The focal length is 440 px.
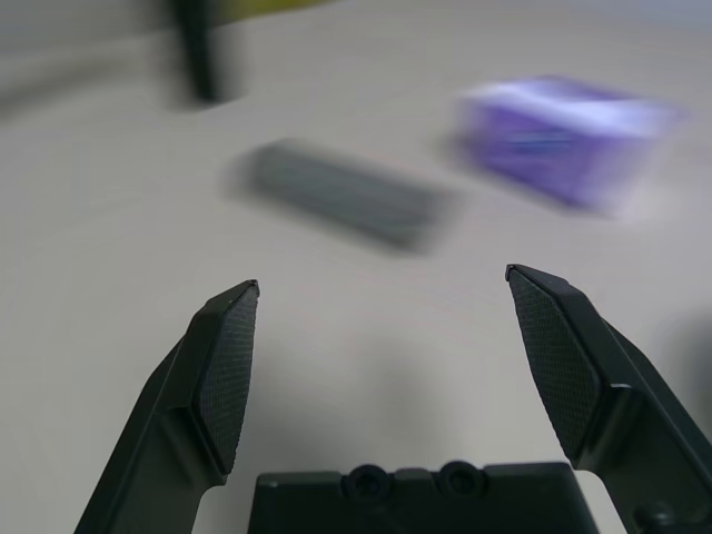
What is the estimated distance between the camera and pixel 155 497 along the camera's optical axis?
2.89 inches

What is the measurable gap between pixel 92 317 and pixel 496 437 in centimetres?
22.9

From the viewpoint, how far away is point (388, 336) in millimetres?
249

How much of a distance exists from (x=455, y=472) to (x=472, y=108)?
1.602 feet

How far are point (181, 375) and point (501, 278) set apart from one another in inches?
9.47

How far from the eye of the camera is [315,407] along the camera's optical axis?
0.215 metres

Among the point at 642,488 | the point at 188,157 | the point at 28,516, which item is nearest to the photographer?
the point at 642,488

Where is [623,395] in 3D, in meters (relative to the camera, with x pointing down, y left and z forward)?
(0.023, -0.048, 0.076)

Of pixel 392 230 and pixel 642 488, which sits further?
pixel 392 230

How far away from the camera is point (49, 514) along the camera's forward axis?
0.176 metres

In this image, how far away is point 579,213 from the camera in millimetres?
344

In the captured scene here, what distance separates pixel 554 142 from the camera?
33.6cm

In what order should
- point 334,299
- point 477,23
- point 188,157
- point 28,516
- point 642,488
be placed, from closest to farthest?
point 642,488
point 28,516
point 334,299
point 188,157
point 477,23

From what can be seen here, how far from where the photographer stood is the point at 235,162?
38.7 cm

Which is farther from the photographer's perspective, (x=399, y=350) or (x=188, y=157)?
(x=188, y=157)

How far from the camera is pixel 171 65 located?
564 mm

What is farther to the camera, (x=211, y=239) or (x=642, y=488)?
(x=211, y=239)

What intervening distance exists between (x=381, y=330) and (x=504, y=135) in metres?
0.216

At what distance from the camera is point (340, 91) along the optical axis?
20.31 inches

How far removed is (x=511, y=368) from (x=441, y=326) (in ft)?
0.145

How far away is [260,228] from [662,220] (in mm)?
309

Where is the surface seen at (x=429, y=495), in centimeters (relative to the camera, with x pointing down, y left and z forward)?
(3.2, -1.1, 6.0)

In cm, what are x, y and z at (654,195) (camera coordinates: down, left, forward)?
(-6.0, -25.7, 36.5)
